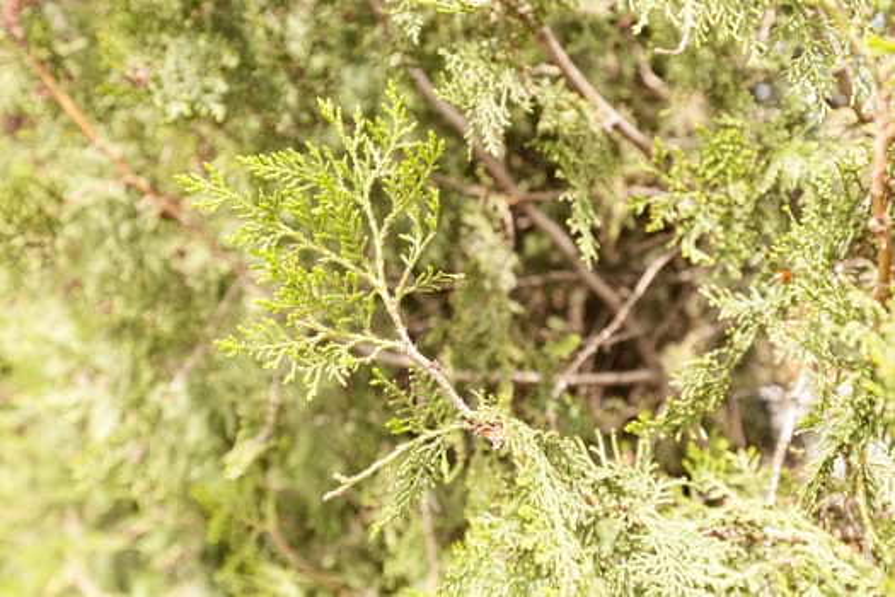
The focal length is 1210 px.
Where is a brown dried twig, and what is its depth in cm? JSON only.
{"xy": [882, 183], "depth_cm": 34.7}
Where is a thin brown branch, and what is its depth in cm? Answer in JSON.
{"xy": [524, 376], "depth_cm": 51.8}
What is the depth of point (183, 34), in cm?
49.3
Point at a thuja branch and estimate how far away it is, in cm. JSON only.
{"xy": [592, 92], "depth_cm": 46.6}
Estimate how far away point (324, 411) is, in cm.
58.1
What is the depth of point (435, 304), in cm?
55.2
